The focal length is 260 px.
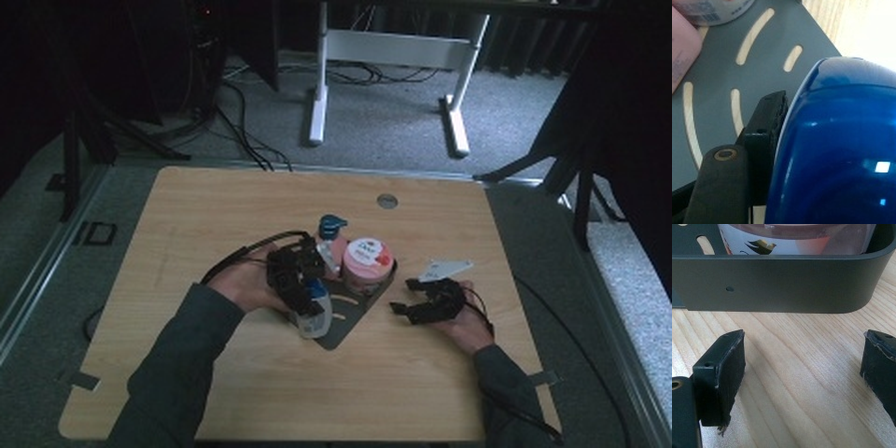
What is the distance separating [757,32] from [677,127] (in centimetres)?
10.5

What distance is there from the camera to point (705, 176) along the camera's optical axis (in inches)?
2.81

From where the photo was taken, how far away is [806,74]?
0.215 meters

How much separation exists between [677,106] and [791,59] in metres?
0.104

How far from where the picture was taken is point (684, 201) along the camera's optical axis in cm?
7.9

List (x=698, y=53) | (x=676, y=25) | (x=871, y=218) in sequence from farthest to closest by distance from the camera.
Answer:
(x=698, y=53)
(x=676, y=25)
(x=871, y=218)

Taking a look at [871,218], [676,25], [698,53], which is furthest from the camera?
[698,53]

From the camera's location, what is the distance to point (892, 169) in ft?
0.194

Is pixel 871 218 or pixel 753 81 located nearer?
pixel 871 218

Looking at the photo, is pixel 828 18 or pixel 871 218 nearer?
pixel 871 218

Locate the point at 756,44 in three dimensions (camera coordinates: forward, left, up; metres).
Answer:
(0.220, 0.024, 0.059)

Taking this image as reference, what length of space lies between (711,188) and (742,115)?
15.4 cm

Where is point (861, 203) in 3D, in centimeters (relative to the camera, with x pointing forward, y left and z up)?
(6.2, -1.9, -2.2)

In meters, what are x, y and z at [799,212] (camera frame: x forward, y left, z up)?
(0.065, -0.004, -0.026)

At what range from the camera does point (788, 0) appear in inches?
8.60

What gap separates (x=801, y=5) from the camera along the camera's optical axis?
217 mm

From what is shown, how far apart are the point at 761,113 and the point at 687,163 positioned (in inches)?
5.67

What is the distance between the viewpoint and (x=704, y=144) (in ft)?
0.725

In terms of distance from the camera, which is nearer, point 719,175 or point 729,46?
point 719,175

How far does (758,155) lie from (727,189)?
0.076 ft

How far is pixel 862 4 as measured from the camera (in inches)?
8.47

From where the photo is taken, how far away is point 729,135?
0.220 metres

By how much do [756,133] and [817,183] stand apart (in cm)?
3.3
